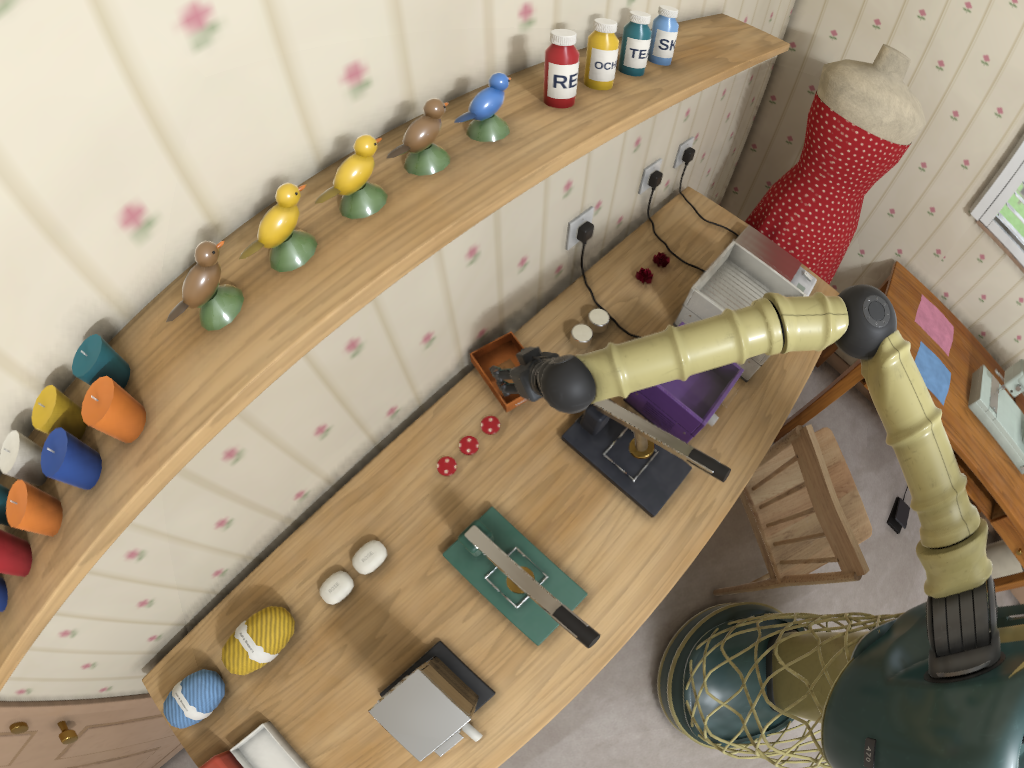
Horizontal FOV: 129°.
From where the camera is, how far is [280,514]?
0.783 meters

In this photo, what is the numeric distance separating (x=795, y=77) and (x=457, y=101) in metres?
1.541

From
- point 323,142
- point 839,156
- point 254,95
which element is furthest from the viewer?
point 839,156

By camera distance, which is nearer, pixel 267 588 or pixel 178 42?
pixel 178 42

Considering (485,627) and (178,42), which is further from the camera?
(485,627)

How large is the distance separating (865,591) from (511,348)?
1914 mm

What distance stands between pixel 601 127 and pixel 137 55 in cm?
45.5

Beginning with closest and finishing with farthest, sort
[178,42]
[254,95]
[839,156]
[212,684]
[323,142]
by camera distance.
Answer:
1. [178,42]
2. [254,95]
3. [323,142]
4. [212,684]
5. [839,156]

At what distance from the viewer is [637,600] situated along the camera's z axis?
74.6 centimetres

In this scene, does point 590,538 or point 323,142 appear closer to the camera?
point 323,142

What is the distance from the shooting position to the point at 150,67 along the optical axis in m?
0.207

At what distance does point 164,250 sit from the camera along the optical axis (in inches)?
12.83

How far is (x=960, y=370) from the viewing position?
108.2 cm

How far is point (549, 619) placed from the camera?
718 millimetres

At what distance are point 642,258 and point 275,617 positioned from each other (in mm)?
1154

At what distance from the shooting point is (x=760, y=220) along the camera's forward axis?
122.4 centimetres

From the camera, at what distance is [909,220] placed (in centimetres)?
118.1

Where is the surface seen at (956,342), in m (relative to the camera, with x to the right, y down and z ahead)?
(1.699, -0.159, 1.136)

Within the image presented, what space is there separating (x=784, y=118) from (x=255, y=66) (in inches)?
72.11

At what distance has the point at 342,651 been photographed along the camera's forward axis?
0.701 meters

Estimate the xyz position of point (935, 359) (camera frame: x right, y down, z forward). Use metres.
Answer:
(1.485, -0.086, 1.099)

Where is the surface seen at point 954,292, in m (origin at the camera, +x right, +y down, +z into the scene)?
(1.764, -0.365, 1.168)

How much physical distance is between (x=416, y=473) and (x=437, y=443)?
0.074m
